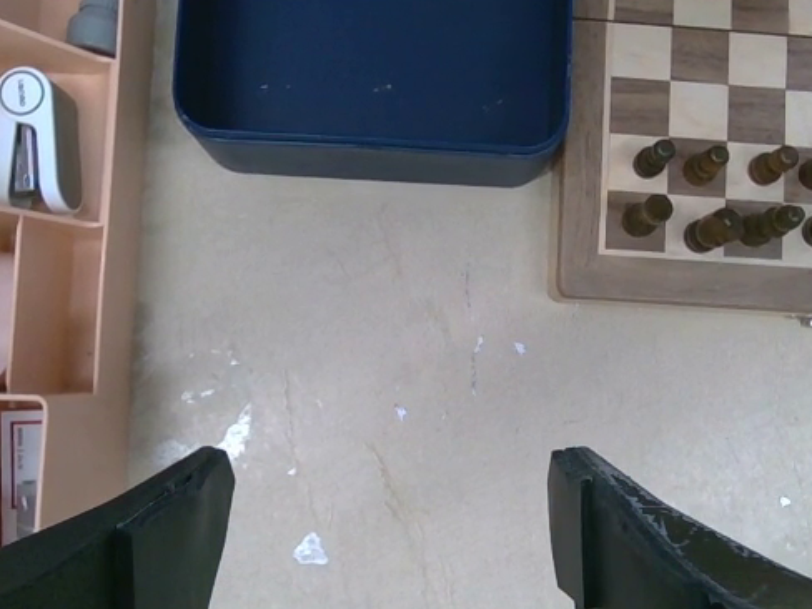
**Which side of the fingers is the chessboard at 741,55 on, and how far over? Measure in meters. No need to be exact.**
Right by 0.17 meters

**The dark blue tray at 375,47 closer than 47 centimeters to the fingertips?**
Yes

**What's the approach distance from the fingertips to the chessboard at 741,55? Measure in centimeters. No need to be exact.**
Approximately 28 centimeters

